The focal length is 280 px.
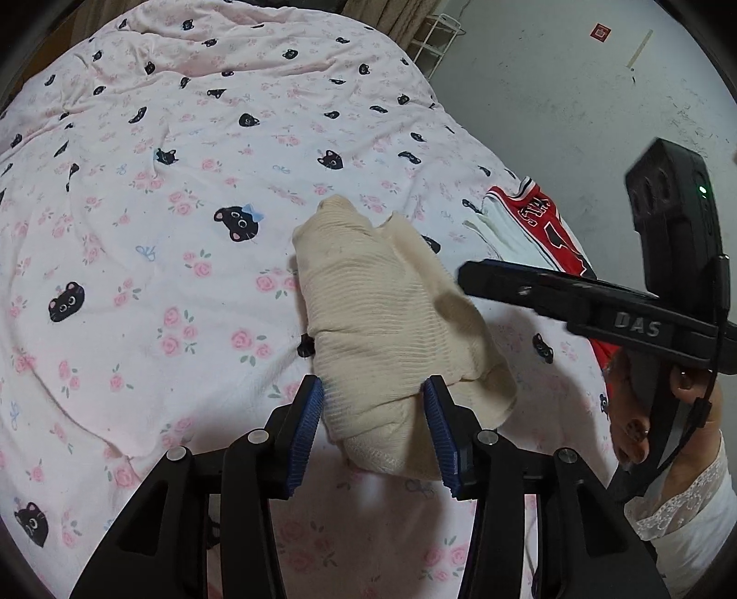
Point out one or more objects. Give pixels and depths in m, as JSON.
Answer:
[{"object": "pink cat-print bedspread", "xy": [161, 221], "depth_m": 0.153}, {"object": "cream ribbed garment", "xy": [373, 295], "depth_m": 0.134}]

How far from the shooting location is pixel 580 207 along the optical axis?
930 millimetres

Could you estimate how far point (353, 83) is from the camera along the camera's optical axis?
0.435 meters

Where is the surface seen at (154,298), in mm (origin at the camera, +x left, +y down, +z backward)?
(123, -7, -127)

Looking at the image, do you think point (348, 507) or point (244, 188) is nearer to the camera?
point (348, 507)

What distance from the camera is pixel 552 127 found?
2.983ft

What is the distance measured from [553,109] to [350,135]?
1.286 meters

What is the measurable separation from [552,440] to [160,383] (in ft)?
0.885

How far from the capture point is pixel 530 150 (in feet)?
3.471

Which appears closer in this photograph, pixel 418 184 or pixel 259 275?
pixel 259 275

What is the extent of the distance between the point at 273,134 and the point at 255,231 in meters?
0.159

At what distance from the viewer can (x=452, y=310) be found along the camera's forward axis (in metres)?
0.156

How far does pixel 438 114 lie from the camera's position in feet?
1.776

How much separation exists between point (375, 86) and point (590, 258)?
3.592 feet

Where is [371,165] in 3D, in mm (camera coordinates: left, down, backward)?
(-2, -166, -292)

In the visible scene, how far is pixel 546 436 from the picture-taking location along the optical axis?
0.178m

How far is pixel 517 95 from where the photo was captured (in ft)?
3.258

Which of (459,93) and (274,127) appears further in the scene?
(459,93)
